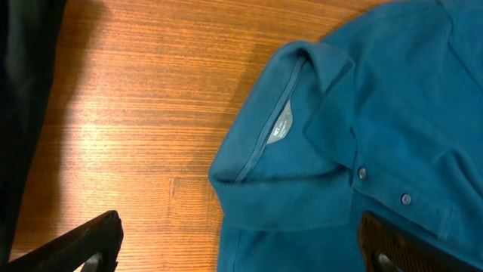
**Question:** Which direction, left or right, aligns the end effector with the button at (404, 197)? Use a full sentence.
**Answer:** Relative to the end effector, the button at (404, 197) falls on the right.

**Question:** In 3D, how far are the fingertips from the blue cloth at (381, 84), in cm? Use a full sentence.
**Answer:** The gap between the jaw tips and the blue cloth is about 23.4 cm.

**Question:** to reach the small pale label do the jaws go right? Return a boolean.
**Answer:** True

**Question:** Looking at this photo, what's the depth of the small pale label, in cm? Use a full sentence.
**Answer:** In camera coordinates, the small pale label has a depth of 23.3 cm.

**Question:** depth of the button at (404, 197)
Give it in cm. Use a full sentence.
**Answer:** The button at (404, 197) appears at a camera distance of 24.7 cm.

